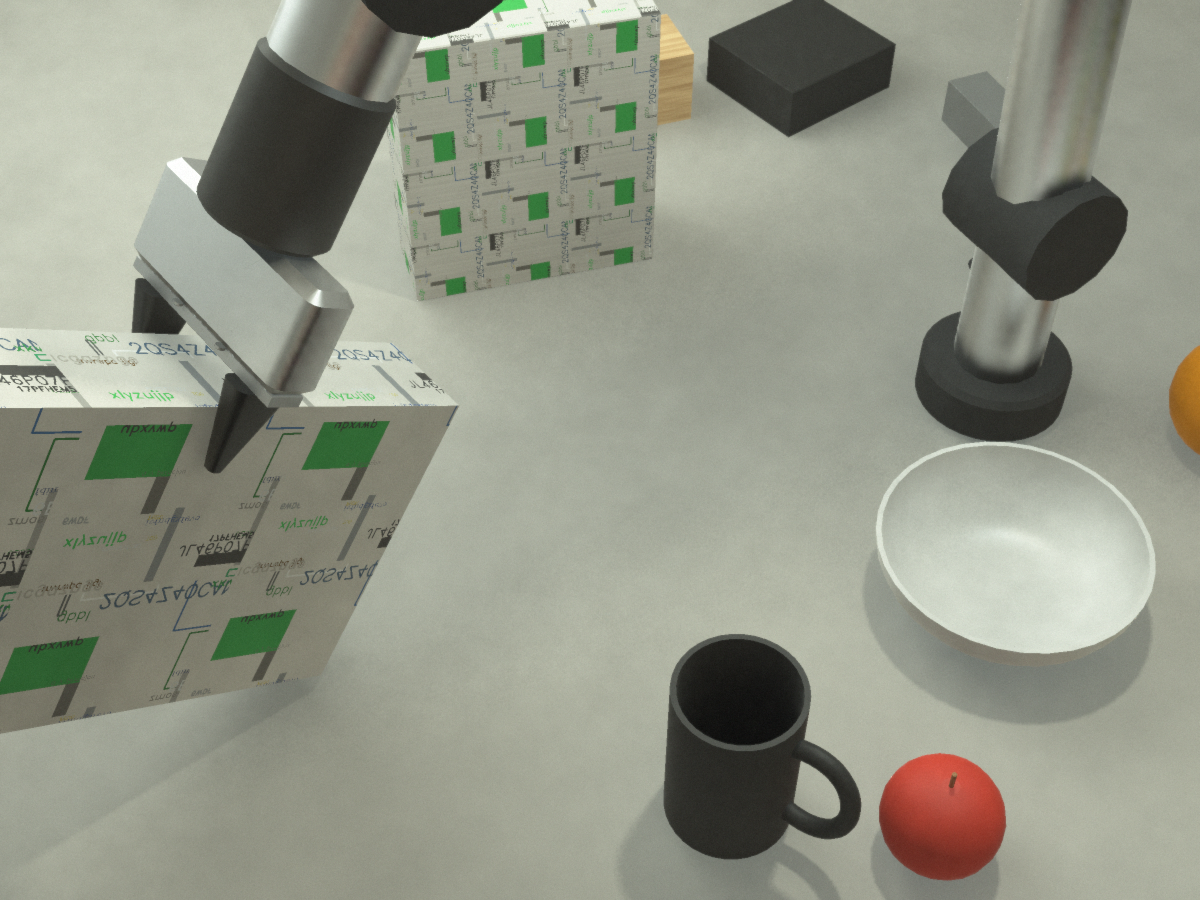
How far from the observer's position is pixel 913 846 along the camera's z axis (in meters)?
0.77

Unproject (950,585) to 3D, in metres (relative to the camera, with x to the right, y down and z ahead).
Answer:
(0.200, 0.077, 0.917)

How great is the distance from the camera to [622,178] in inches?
41.77

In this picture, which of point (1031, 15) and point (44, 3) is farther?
point (44, 3)

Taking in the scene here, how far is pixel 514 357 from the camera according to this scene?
105.1 centimetres

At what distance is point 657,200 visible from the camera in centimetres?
116.5

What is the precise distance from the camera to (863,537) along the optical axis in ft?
3.10

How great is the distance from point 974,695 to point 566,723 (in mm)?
222

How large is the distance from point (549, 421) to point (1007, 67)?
0.53 metres

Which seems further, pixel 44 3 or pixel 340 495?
pixel 44 3

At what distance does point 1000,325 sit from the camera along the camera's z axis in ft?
3.13

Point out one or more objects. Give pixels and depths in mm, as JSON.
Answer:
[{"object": "box", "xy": [528, 145], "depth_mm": 1021}]

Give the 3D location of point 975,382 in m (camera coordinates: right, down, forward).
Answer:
(0.231, -0.041, 0.986)

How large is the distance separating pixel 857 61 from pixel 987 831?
0.66 metres

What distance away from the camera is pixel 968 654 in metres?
0.85

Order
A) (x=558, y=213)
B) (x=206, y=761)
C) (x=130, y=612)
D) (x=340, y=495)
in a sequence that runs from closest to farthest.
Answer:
(x=130, y=612), (x=340, y=495), (x=206, y=761), (x=558, y=213)

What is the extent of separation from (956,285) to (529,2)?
1.148 feet

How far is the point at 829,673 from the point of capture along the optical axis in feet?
2.89
